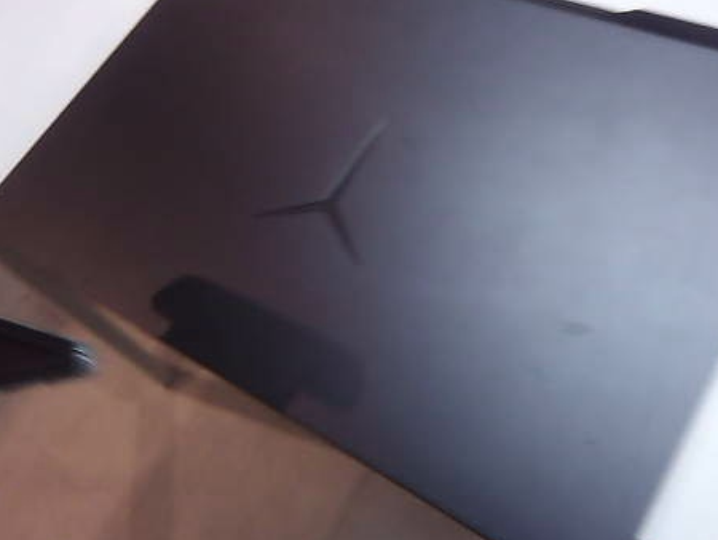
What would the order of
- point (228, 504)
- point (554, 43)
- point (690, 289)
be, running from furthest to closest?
point (228, 504) → point (554, 43) → point (690, 289)

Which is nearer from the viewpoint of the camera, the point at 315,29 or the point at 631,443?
the point at 631,443

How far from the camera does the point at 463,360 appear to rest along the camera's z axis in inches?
11.36

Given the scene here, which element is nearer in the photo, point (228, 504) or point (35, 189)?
point (35, 189)

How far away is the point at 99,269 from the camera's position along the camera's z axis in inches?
14.19

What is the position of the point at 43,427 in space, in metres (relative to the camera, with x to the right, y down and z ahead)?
(-0.534, 0.267, 1.227)

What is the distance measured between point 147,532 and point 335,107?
914mm

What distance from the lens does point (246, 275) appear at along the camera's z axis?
0.340 m

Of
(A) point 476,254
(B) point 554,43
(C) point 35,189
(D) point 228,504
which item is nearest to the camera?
(A) point 476,254

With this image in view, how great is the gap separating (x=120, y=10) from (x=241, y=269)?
24.9 centimetres

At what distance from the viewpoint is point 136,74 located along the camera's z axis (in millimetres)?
429

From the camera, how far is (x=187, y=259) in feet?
1.159

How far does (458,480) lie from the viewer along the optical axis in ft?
0.874

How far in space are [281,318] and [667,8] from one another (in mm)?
261

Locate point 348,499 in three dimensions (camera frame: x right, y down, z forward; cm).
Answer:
(-1.5, 33.3, 104.2)

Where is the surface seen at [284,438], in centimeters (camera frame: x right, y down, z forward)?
(-11.5, 26.0, 111.0)

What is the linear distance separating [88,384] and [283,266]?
1025 mm

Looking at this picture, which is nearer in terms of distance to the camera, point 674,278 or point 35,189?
point 674,278

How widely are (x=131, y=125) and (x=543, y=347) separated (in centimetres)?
26.0

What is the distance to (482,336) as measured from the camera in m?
0.292

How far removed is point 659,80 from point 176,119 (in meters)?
0.248

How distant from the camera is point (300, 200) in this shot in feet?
1.166

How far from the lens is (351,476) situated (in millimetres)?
1056
